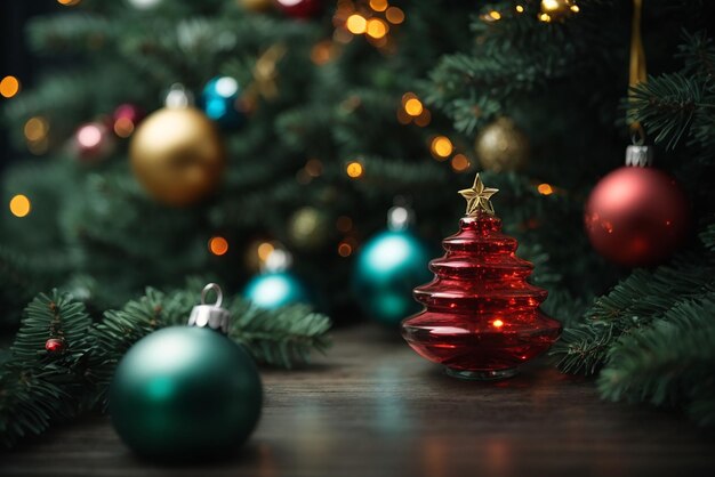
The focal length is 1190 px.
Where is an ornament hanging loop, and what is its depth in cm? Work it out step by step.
Position in the image: (210, 312)
Opposite edges: (210, 283), (211, 329)
Size in pixels = √((211 - 210)² + (329 - 283)²) = 46 px
Actual size ≈ 1.9 cm
Depth = focal length × actual size / size in pixels = 1190 × 1.9 / 46 = 49.2 cm
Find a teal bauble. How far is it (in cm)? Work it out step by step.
Position in the image: (185, 395)
Opposite edges: (110, 403), (260, 387)
Size in pixels = √((260 - 110)² + (403 - 387)²) = 151 px
Actual size ≈ 6.0 cm
Depth = focal length × actual size / size in pixels = 1190 × 6.0 / 151 = 47.3 cm
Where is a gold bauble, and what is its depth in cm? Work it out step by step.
Position in the image: (177, 155)
Opposite edges: (165, 107), (191, 203)
Size in pixels = √((191 - 165)² + (203 - 107)²) = 99 px
Actual size ≈ 6.2 cm
Depth = focal length × actual size / size in pixels = 1190 × 6.2 / 99 = 74.5 cm
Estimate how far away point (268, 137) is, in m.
0.819
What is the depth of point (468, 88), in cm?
61.5
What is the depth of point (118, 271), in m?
0.835
